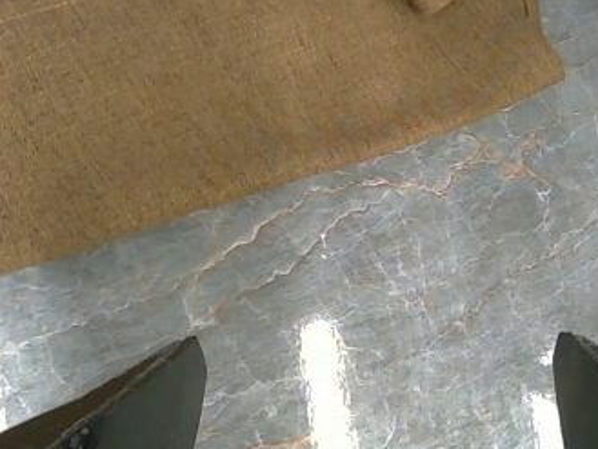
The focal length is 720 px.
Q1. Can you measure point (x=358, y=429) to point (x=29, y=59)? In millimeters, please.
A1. about 216 mm

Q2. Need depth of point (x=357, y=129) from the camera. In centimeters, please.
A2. about 34.4 cm

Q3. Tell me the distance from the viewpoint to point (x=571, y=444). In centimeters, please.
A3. about 12.8 cm

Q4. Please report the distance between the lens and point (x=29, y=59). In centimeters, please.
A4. about 30.6 cm

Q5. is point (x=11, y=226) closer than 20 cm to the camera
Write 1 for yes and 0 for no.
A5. 0

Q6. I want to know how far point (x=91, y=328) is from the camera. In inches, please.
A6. about 12.0 in

